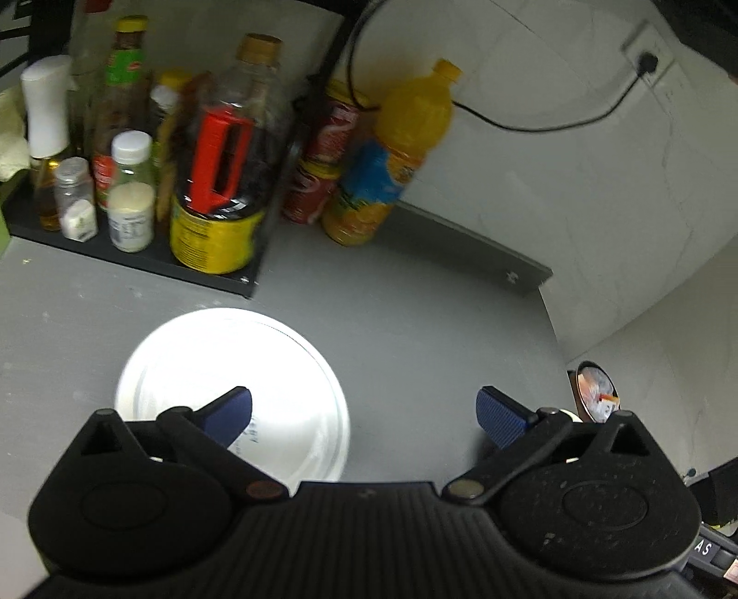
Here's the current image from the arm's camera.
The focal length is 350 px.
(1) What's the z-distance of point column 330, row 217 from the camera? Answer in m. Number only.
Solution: 0.450
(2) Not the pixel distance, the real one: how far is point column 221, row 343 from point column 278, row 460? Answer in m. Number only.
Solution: 0.119
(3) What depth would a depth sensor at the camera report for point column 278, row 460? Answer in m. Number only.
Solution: 0.272
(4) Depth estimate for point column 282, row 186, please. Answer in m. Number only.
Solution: 0.251
